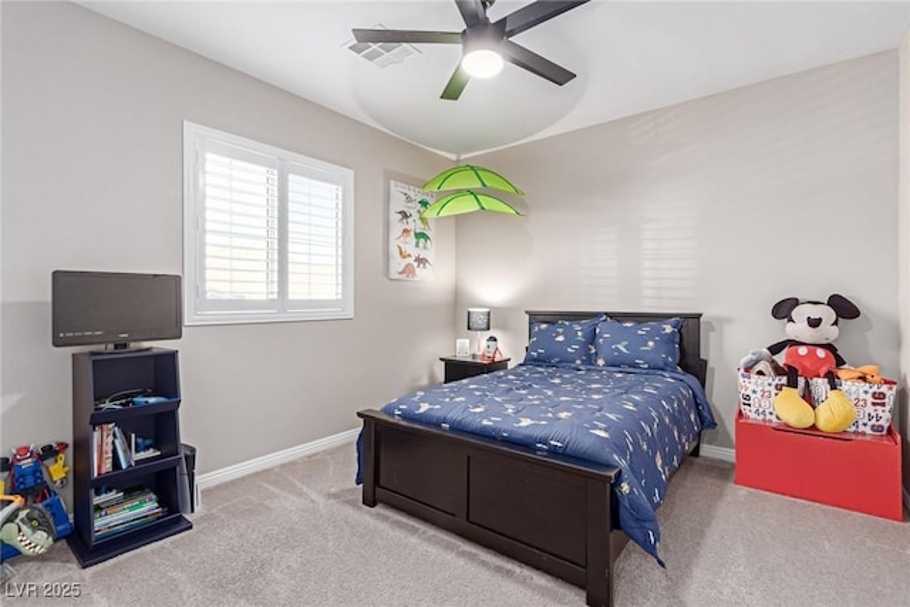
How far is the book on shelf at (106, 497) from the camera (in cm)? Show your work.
Endpoints: (92, 501), (124, 494)
Physical size: about 16.8 cm
Size in pixels = sqrt((124 - 92)^2 + (501 - 494)^2) = 33 px
Focal length: about 450 px
Depth = focal length * physical size / size in pixels = 450 * 16.8 / 33 = 229.1 cm
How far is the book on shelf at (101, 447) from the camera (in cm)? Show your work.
Endpoints: (103, 423), (102, 474)
Physical size: about 25.1 cm
Size in pixels = sqrt((103 - 102)^2 + (474 - 423)^2) = 51 px
Depth = focal length * physical size / size in pixels = 450 * 25.1 / 51 = 221.5 cm
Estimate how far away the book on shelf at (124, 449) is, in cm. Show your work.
Endpoints: (115, 424), (128, 467)
Physical size: about 23.2 cm
Size in pixels = sqrt((128 - 115)^2 + (467 - 424)^2) = 45 px
Depth = focal length * physical size / size in pixels = 450 * 23.2 / 45 = 232.0 cm
